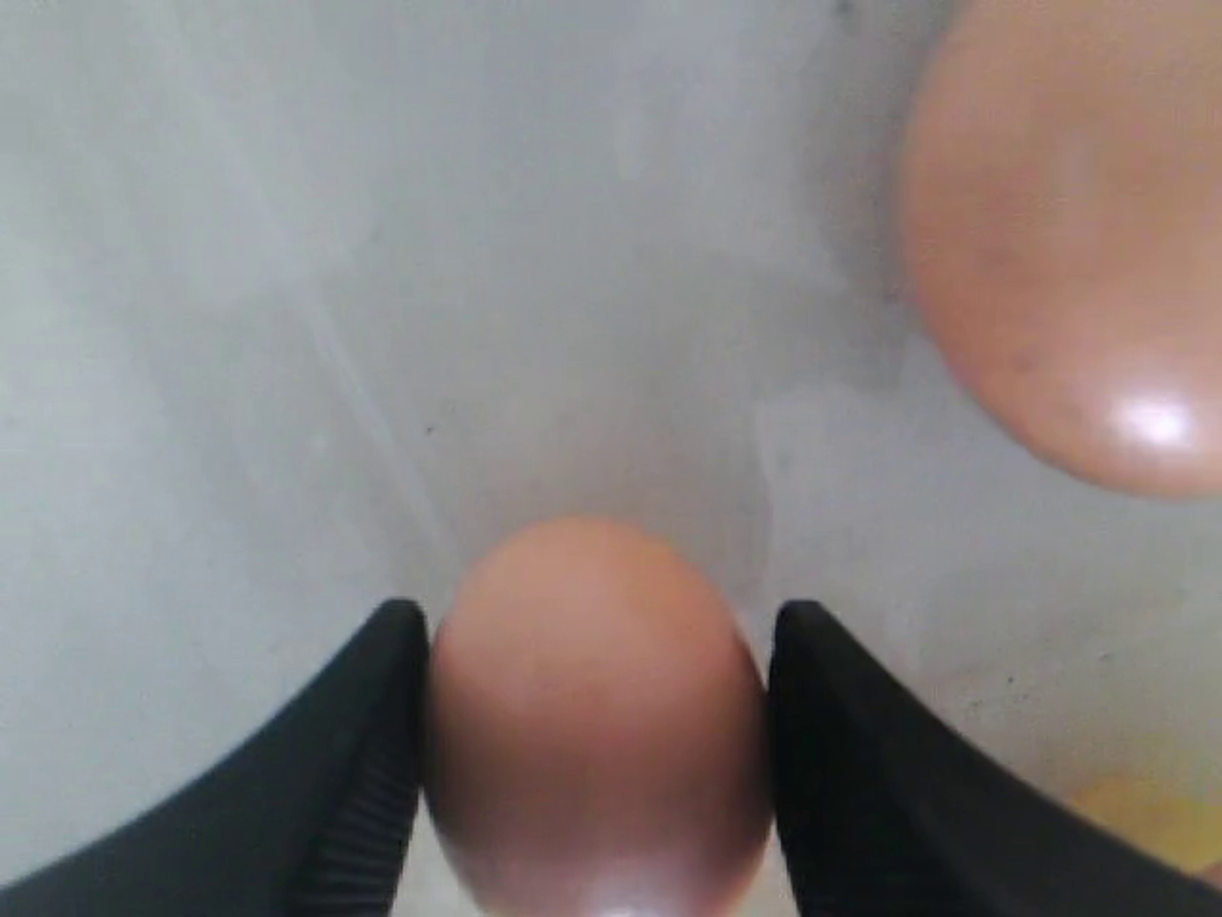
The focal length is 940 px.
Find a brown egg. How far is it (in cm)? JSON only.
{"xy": [596, 788], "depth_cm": 9.8}
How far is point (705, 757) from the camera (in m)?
0.102
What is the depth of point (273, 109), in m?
0.109
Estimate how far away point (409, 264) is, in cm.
11.7
